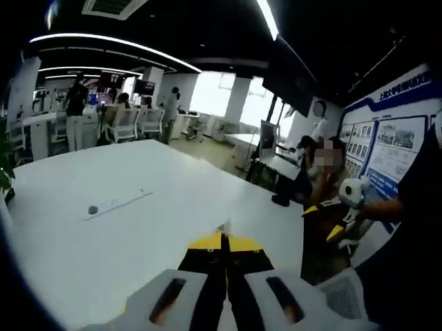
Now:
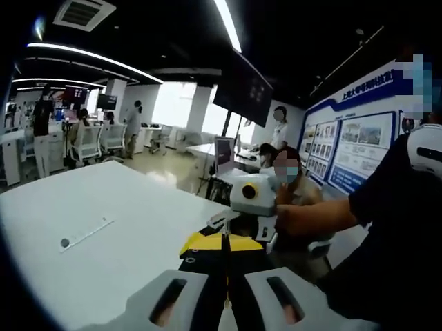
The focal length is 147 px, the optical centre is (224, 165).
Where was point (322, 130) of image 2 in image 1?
[359, 130]
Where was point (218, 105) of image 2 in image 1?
[266, 88]
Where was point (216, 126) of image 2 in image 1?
[255, 117]
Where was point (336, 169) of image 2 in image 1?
[370, 171]
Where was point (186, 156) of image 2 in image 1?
[223, 145]
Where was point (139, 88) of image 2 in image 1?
[176, 76]
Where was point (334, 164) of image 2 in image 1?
[369, 165]
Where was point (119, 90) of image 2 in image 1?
[157, 77]
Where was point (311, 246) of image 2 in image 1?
[342, 243]
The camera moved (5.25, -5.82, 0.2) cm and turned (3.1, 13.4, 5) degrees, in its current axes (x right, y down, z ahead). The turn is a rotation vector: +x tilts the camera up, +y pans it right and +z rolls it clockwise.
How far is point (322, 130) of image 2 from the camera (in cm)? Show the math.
Same point in image 1: (359, 130)
Lens distortion: too large to triangulate
Estimated depth ≈ 251.7 cm
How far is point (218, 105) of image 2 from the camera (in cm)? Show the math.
Same point in image 1: (266, 88)
Lens distortion: too large to triangulate
Estimated depth ≈ 69.4 cm
